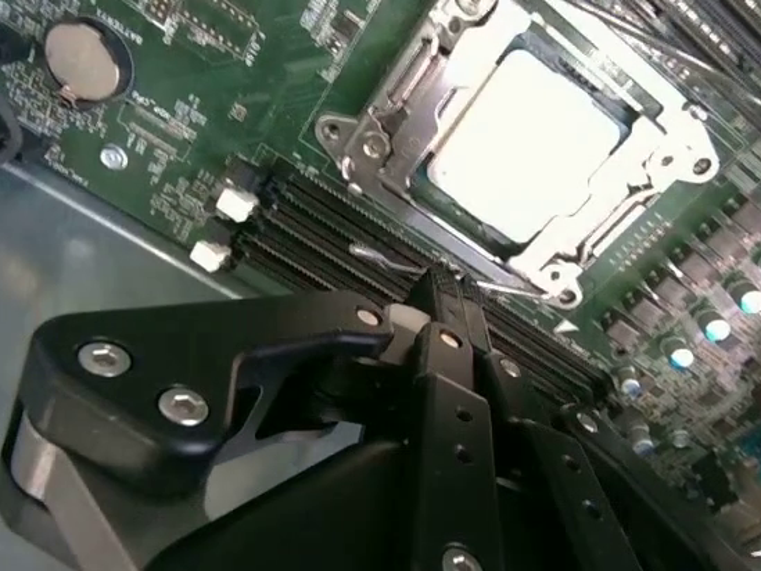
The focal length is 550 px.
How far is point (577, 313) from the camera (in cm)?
19.1
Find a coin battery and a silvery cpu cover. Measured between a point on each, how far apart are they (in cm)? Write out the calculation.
Coin battery: at (82, 64), depth: about 14.9 cm
Silvery cpu cover: at (370, 147), depth: about 15.9 cm
Gap in the image plane: about 8.1 cm
Depth gap = 15.9 - 14.9 = 1.0 cm
Distance = sqrt(gap in the image plane^2 + depth gap^2) = sqrt(8.1^2 + 1.0^2) = 8.2 cm
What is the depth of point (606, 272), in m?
0.182
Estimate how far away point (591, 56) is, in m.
0.144
